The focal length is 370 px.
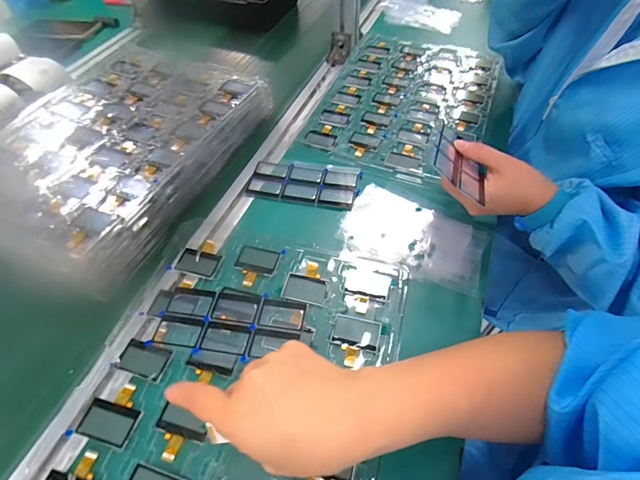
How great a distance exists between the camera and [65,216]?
0.395 meters

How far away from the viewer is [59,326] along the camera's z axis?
0.448 m

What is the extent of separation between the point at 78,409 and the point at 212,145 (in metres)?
0.323

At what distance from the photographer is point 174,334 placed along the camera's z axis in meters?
0.361

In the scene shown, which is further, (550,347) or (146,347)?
(146,347)

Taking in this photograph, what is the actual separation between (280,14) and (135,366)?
76.3 cm

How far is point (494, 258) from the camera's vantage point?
559 mm

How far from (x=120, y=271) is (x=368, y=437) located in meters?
0.301

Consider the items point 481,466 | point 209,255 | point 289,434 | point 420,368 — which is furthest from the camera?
point 209,255

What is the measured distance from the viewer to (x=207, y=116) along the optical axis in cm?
50.0

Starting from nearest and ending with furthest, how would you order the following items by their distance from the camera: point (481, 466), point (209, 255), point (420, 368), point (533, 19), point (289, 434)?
1. point (289, 434)
2. point (420, 368)
3. point (481, 466)
4. point (209, 255)
5. point (533, 19)

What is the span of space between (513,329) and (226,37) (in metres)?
0.806

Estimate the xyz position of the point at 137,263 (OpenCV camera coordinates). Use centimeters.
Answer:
(-19.6, 2.5, 40.0)

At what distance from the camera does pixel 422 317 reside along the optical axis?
0.367 metres

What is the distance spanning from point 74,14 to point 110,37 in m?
0.219

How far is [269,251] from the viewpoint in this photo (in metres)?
0.420

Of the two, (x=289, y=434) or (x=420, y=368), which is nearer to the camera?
(x=289, y=434)

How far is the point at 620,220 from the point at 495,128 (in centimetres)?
28.4

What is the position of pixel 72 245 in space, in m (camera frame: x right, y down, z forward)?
(-0.246, 0.006, 0.372)

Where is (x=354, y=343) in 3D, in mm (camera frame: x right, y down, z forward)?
(34, 101, 356)

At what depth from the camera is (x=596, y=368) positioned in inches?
8.92

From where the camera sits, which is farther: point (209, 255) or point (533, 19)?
point (533, 19)

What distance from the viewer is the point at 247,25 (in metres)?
0.815
